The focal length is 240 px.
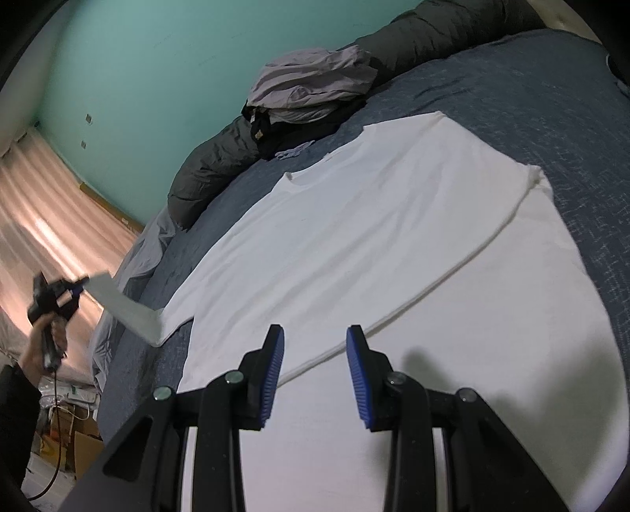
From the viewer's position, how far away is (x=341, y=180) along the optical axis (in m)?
0.332

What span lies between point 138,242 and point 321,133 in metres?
1.477

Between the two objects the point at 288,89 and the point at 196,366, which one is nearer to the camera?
the point at 196,366

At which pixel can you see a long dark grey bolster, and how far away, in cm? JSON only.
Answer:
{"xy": [213, 169], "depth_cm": 84.6}

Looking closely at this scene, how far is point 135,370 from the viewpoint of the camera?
0.493 metres

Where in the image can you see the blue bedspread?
(532, 98)

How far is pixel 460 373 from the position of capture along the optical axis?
11.2cm

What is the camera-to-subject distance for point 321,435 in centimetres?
14.5

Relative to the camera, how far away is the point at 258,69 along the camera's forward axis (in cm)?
79.9

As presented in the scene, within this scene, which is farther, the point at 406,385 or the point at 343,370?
the point at 343,370

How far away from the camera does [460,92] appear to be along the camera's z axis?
0.282m

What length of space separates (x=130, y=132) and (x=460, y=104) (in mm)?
1716

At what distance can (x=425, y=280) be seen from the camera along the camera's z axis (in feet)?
0.530

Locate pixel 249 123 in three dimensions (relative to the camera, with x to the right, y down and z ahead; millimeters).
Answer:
(-255, -564, 785)

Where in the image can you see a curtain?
(47,220)

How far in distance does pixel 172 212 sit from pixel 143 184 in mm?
792

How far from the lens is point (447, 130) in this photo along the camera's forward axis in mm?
237

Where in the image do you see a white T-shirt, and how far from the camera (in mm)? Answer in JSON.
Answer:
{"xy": [374, 220], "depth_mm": 233}

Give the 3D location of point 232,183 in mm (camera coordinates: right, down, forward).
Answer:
(-338, -349, 893)

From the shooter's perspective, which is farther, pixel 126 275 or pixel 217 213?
pixel 126 275

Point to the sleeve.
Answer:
(122,307)

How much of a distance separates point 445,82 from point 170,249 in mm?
1264
